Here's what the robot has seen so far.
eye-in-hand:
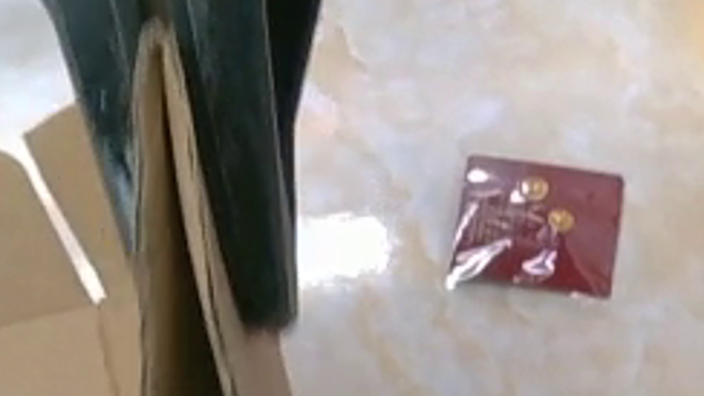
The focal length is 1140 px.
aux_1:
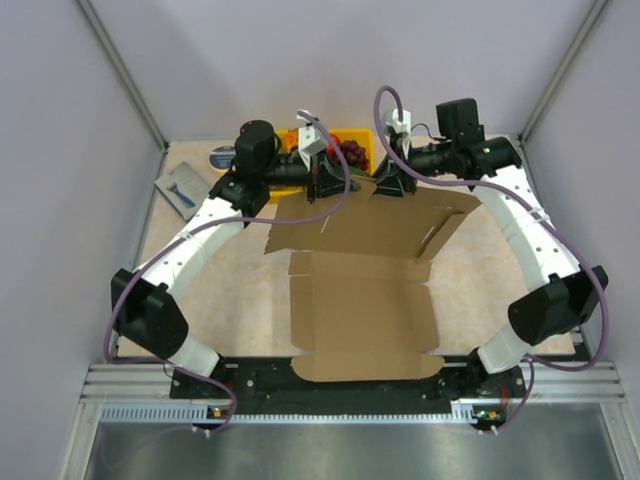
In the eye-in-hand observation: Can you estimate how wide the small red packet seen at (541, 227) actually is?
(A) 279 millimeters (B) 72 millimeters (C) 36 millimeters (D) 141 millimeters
B
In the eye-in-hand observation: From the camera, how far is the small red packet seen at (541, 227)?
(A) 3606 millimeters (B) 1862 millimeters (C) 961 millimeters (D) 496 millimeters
D
